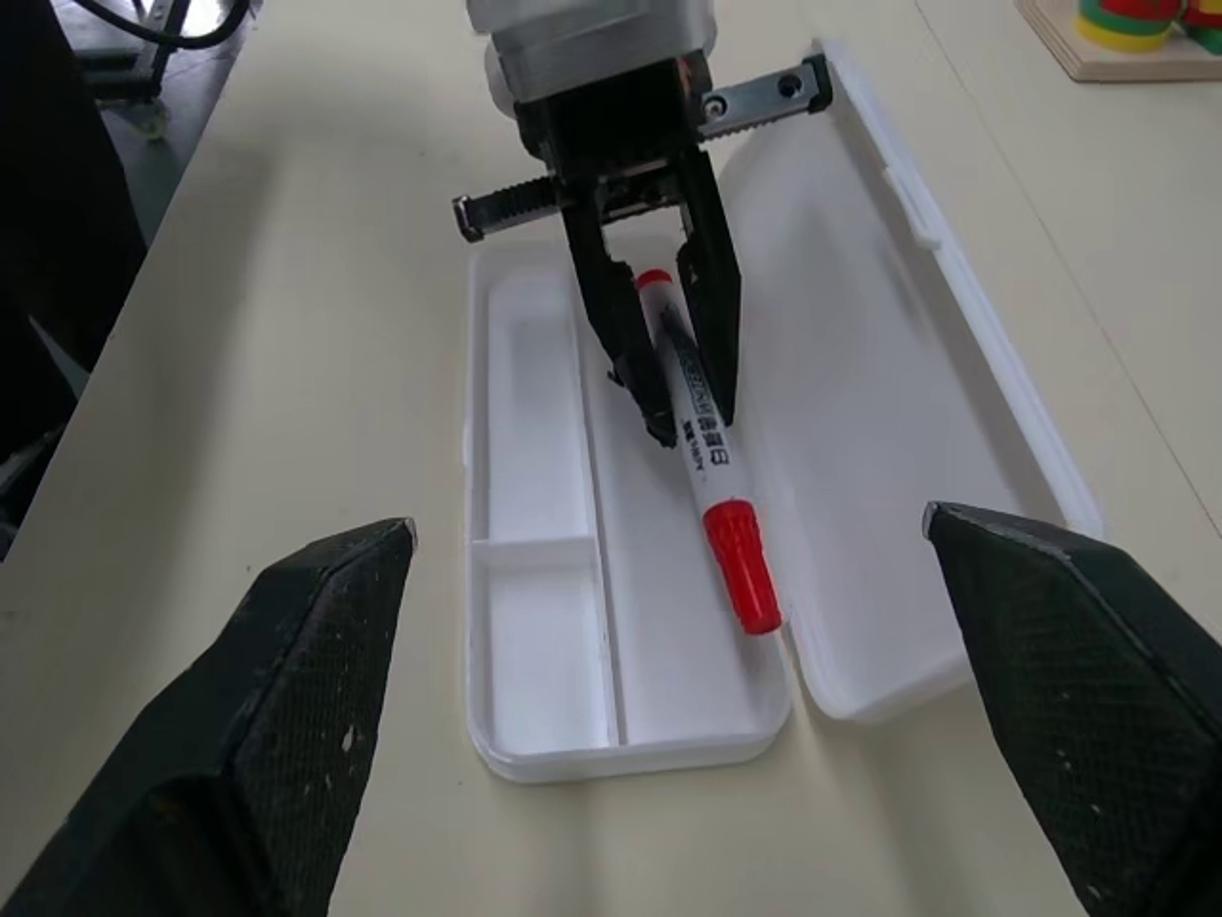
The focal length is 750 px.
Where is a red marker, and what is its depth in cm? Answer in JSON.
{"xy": [718, 488], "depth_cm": 20.2}
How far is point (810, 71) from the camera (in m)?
0.20
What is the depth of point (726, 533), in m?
0.20
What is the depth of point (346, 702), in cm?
7.6
